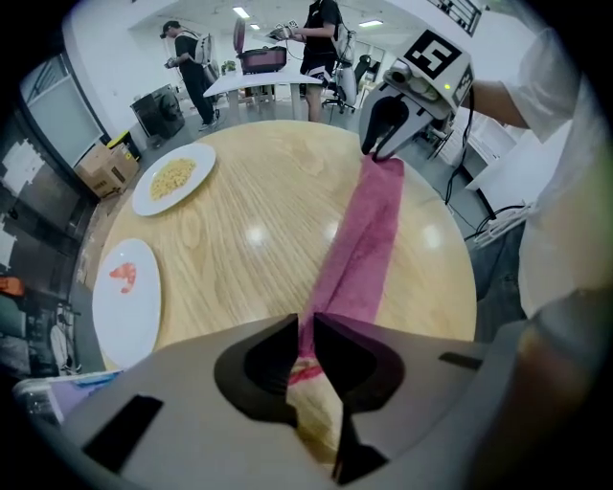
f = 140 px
Query: The spot at 337,136: how much farther than the spot at 233,268?
a. 23cm b. 11cm c. 5cm
Result: b.
Query: Find the depth of the spot at 315,247.
a. 26cm b. 46cm c. 14cm
Result: c.
Query: I need to know which is nearer the camera, the spot at 212,237 or the spot at 291,201.
a. the spot at 212,237 b. the spot at 291,201
Result: a.
Query: From the camera, how far is the towel near 364,239?
a. 74cm b. 26cm c. 15cm d. 43cm
Result: c.
